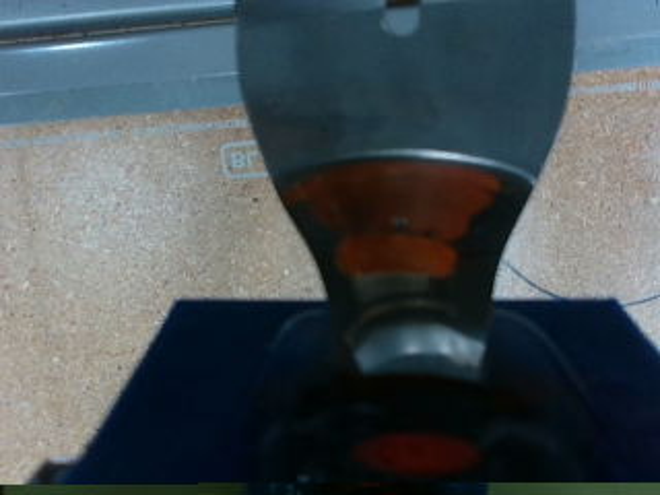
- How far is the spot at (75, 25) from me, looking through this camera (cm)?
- 17.1 cm
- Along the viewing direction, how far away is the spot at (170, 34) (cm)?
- 17.5 cm
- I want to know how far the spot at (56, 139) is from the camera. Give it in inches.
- 9.9 in
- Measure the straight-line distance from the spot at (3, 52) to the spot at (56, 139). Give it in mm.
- 79 mm
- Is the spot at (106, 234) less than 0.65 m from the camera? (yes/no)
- Yes
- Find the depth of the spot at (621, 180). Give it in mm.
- 260 mm
